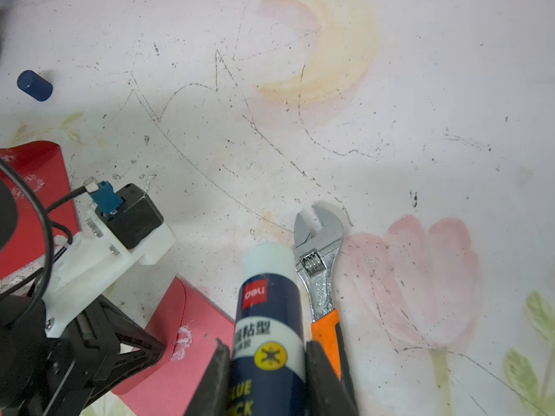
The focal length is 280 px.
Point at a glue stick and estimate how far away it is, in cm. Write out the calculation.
Pixel: (268, 301)
Edge pixels: (232, 349), (304, 349)
Span in the image = 304 - 232 = 72 px
Real span ≈ 2.3 cm
Depth = focal length × real span / span in the image = 280 × 2.3 / 72 = 8.9 cm
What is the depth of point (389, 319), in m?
0.228
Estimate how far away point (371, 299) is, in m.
0.234
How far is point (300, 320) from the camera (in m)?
0.098
